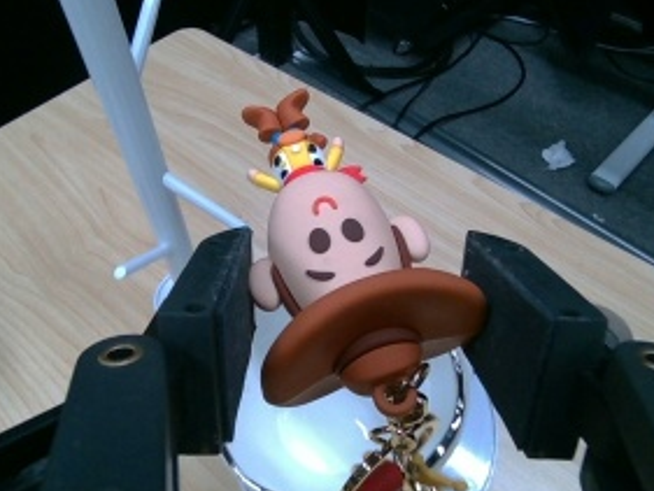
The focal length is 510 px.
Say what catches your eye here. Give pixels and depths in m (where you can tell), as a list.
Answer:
- red tag (394, 468)
- white peg stand (117, 115): 0.228 m
- pink figure toy (336, 264): 0.090 m
- shiny silver bowl (336, 457): 0.295 m

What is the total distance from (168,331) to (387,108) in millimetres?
1512

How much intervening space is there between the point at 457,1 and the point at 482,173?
644mm

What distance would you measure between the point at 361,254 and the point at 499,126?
4.919 ft

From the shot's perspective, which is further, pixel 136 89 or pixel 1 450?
pixel 136 89

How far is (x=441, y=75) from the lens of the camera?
1.606 m

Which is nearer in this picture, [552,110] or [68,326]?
[68,326]

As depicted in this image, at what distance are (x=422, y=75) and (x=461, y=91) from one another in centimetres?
13.6

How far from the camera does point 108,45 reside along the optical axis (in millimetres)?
201

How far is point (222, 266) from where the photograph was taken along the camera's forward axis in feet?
0.295

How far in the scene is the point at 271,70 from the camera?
0.554 meters

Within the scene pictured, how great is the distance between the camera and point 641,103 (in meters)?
1.533

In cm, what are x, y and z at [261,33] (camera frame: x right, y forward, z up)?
(-19.3, 150.2, 62.8)

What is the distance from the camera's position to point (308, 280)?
0.091 metres

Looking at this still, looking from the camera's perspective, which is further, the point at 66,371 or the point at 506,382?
the point at 66,371

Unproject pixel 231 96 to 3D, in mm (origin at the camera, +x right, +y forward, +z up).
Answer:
(-99, 527, 155)

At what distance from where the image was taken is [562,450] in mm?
80

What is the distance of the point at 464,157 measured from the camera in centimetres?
139.6
